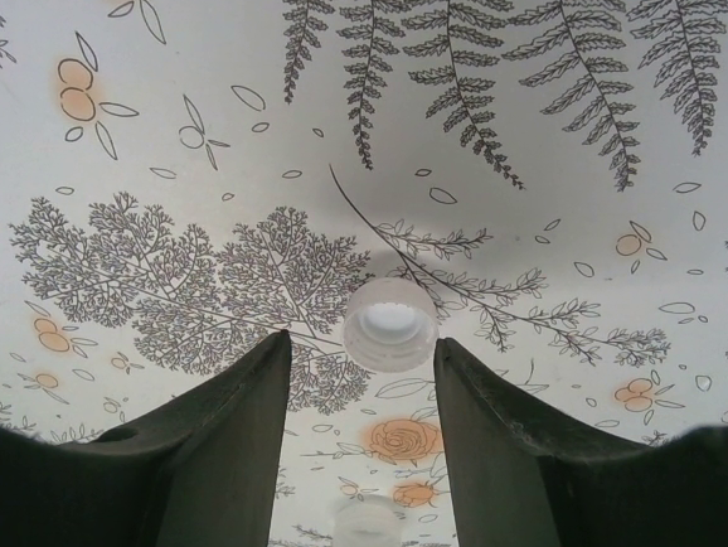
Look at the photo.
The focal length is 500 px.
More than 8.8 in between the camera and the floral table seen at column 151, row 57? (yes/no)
no

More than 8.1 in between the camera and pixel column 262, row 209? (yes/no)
no

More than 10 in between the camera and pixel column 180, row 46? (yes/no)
no

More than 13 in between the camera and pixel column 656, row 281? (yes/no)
no

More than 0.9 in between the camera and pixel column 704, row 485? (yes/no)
yes

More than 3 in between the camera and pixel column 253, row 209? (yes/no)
yes

